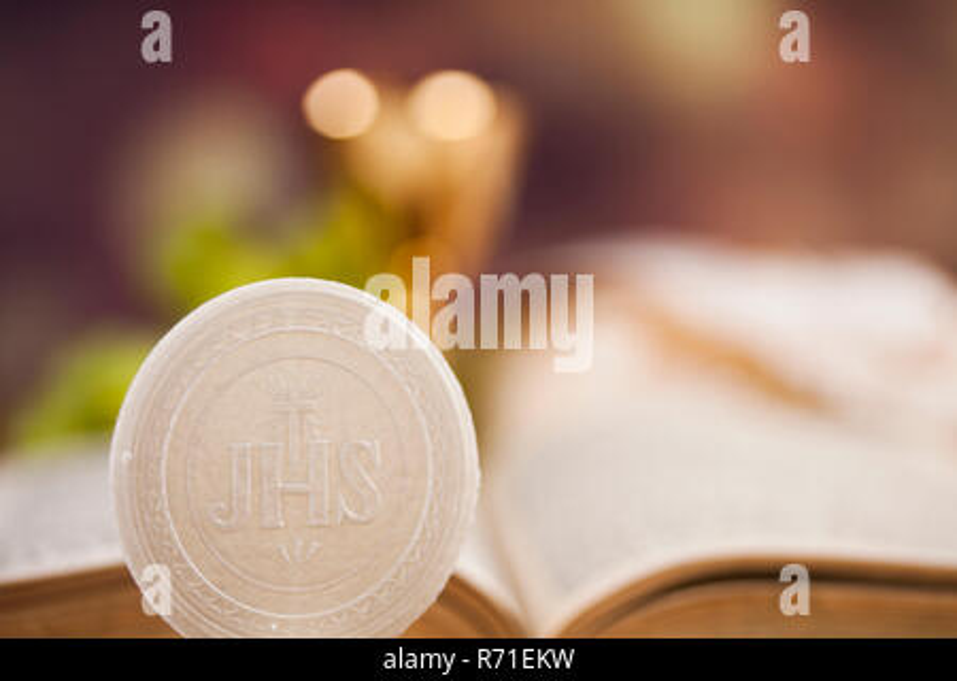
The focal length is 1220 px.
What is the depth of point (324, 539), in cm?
23.4
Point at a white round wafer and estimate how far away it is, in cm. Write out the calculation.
Position in the image: (294, 467)
Edges: (120, 513), (468, 420)
Span in the image = sqrt((468 - 120)^2 + (513 - 420)^2) = 360 px
Physical span: about 6.9 cm
Distance = focal length * physical span / span in the image = 1220 * 6.9 / 360 = 23.4 cm
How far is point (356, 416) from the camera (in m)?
0.23
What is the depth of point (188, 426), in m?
0.23
